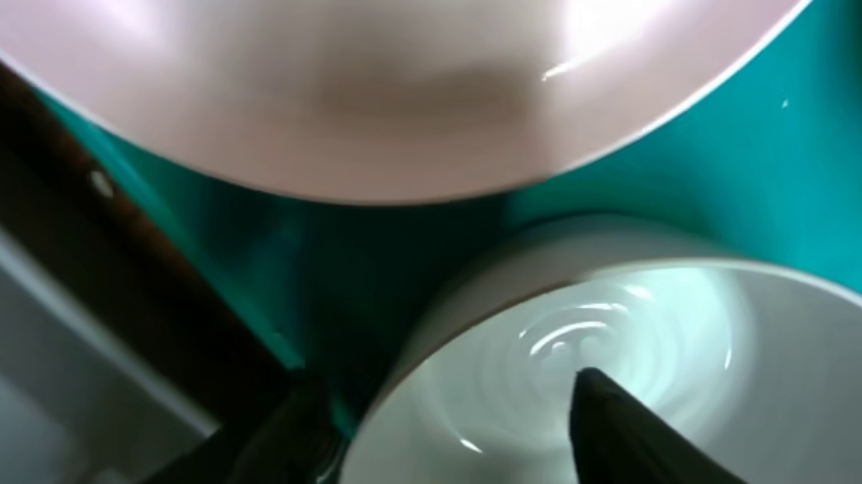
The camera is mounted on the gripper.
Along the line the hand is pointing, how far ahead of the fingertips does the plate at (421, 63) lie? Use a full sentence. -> Only counting the approach direction, the plate at (421, 63) is forward of the fingertip plane by 0.033m.
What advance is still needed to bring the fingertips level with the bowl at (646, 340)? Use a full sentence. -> The approach-axis offset between the TCP and the bowl at (646, 340) is 0.034m.
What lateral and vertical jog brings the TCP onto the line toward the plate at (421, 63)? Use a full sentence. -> The lateral and vertical move bringing the gripper in line with the plate at (421, 63) is 0.005m left and 0.056m up.
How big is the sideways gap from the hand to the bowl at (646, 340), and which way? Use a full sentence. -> The lateral offset of the bowl at (646, 340) from the gripper fingertips is 0.054m right.
